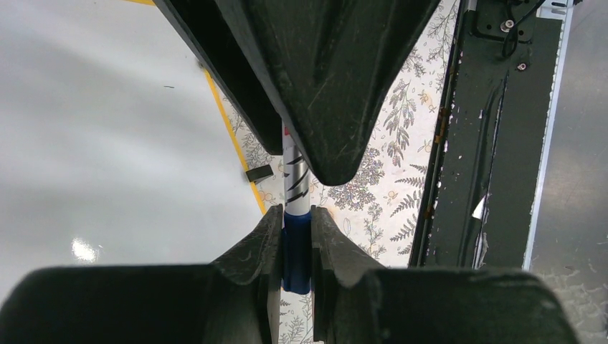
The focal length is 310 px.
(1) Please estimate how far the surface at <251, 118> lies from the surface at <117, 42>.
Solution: The surface at <117, 42> lies at a distance from the surface at <251, 118> of about 27.3 cm.
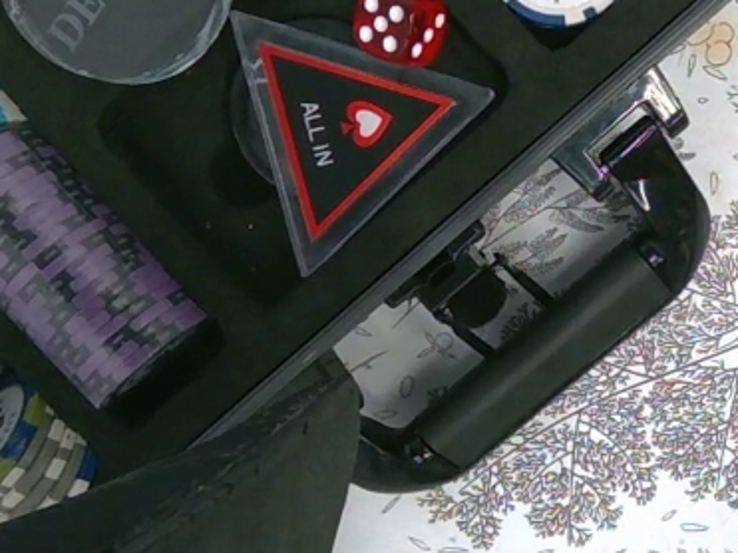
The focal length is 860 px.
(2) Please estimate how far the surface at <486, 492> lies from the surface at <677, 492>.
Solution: The surface at <677, 492> lies at a distance from the surface at <486, 492> of about 6.5 cm.
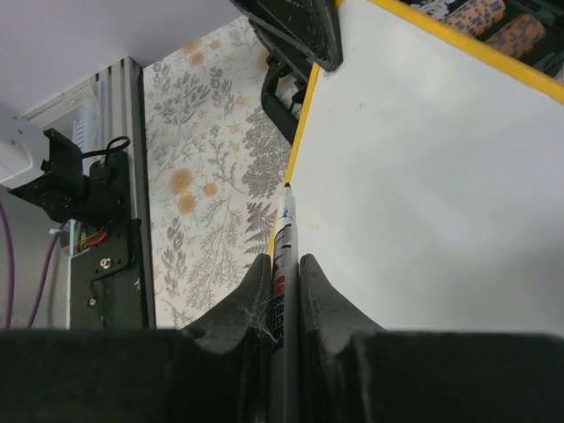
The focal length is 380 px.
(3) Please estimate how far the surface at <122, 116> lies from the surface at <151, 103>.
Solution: The surface at <151, 103> lies at a distance from the surface at <122, 116> of about 5.7 cm.
